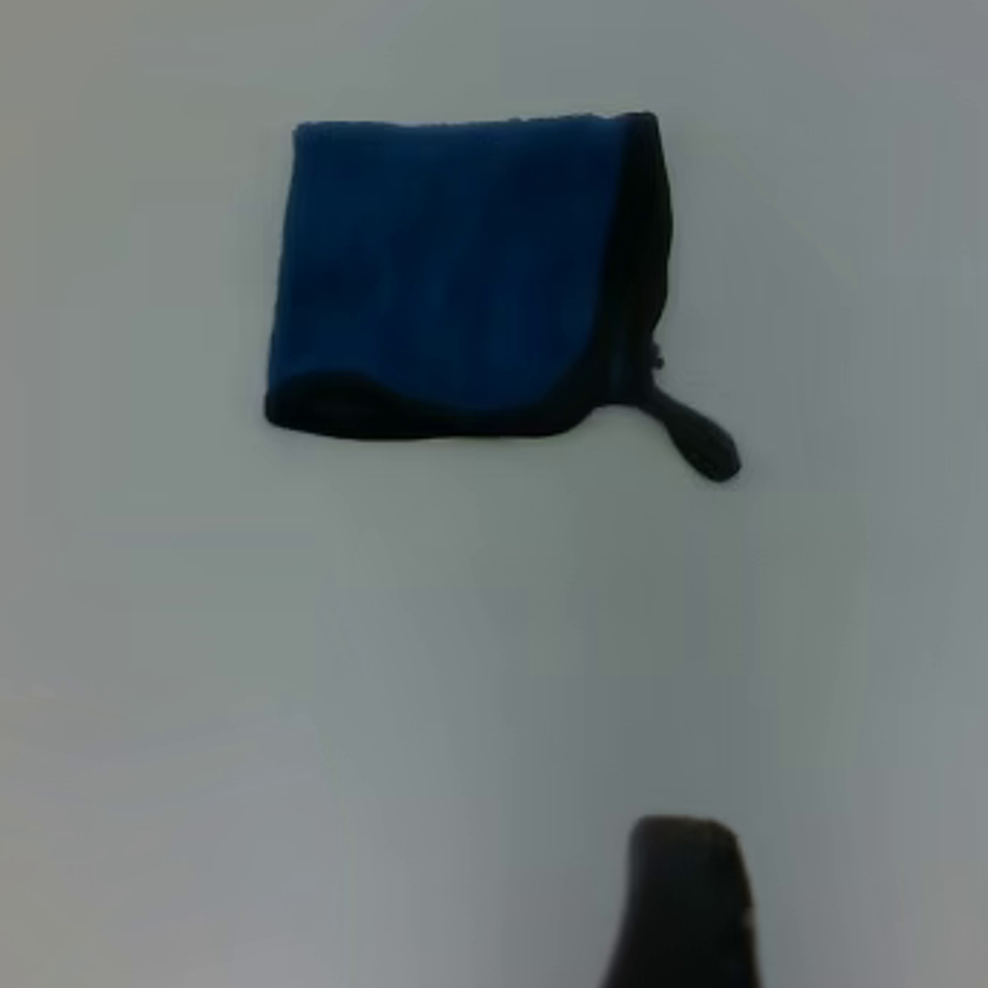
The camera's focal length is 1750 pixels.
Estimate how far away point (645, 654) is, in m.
0.528
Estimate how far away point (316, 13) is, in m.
0.608
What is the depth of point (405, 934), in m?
0.496
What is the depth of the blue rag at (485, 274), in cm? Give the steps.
Actual size ≈ 12.4 cm
Opposite edges: (284, 251), (666, 295)
Apparent size = √((666 - 284)² + (295 - 251)²) = 385 px
Depth = focal length × actual size / apparent size = 1750 × 12.4 / 385 = 56.4 cm
